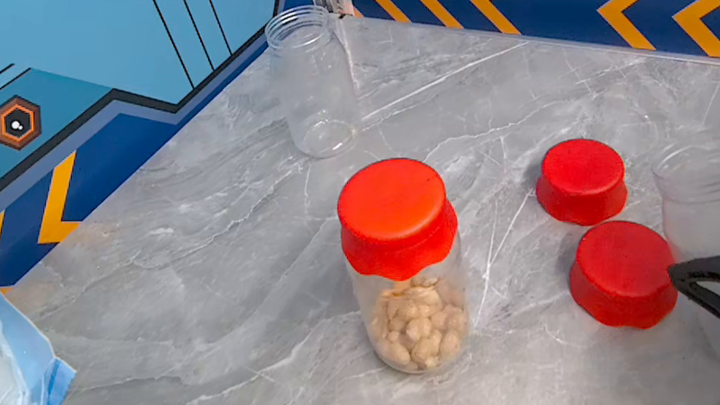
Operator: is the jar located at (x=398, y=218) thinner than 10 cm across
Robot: yes
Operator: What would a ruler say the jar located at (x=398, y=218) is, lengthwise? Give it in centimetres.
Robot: 14.2
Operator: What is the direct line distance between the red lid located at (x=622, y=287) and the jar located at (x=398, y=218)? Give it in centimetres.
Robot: 17.3
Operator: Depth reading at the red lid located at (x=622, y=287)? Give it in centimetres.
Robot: 39.0
